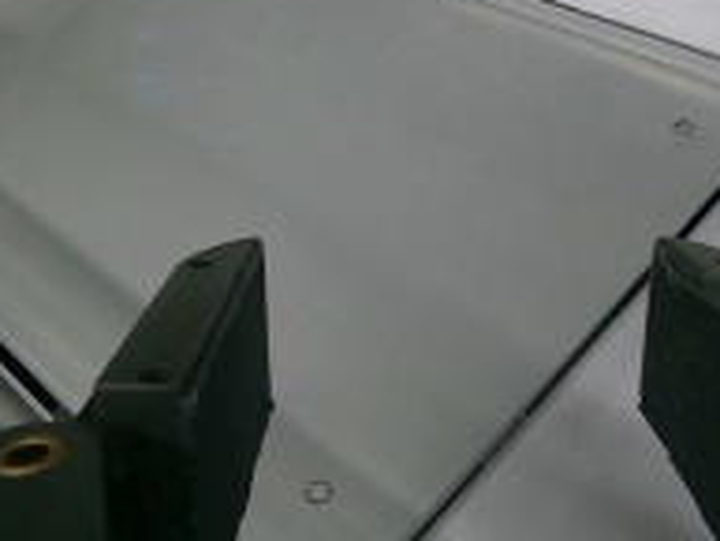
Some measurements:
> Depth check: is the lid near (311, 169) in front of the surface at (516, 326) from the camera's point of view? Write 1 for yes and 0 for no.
0
